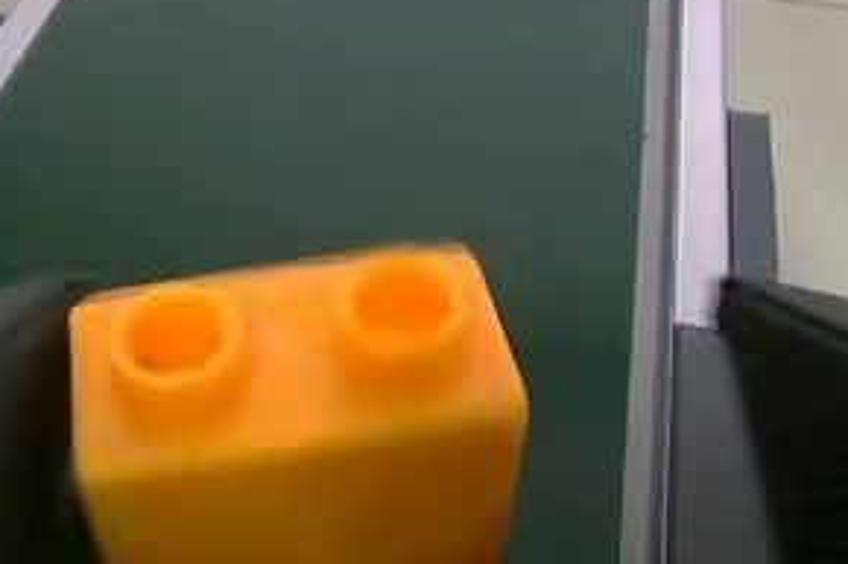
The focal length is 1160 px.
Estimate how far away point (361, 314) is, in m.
0.086
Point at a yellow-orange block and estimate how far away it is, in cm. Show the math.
Location: (293, 454)
Edges: (78, 487), (528, 412)
Apparent span = sqrt((528 - 78)**2 + (487 - 412)**2) = 456 px
Actual span ~ 3.3 cm
Distance from the camera = focal length * actual span / apparent span = 1160 * 3.3 / 456 = 8.4 cm
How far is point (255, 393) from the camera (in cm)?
8.5
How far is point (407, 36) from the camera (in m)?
0.150
